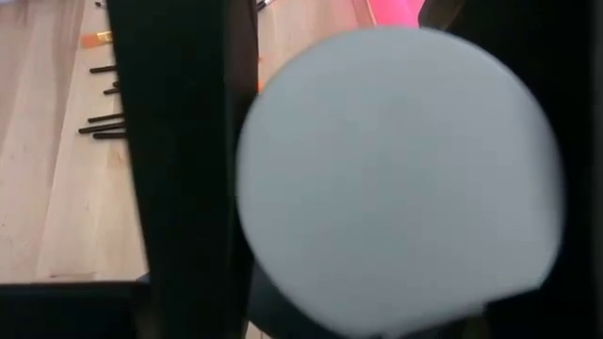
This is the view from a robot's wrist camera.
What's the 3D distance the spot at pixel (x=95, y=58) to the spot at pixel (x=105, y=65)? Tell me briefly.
Roughly 15 mm.
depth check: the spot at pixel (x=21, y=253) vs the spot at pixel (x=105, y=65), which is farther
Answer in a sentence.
My answer is the spot at pixel (x=105, y=65).
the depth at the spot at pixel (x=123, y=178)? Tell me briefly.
285 mm or so.
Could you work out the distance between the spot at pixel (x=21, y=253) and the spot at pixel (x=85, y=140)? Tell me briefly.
Straight line: 108 mm.
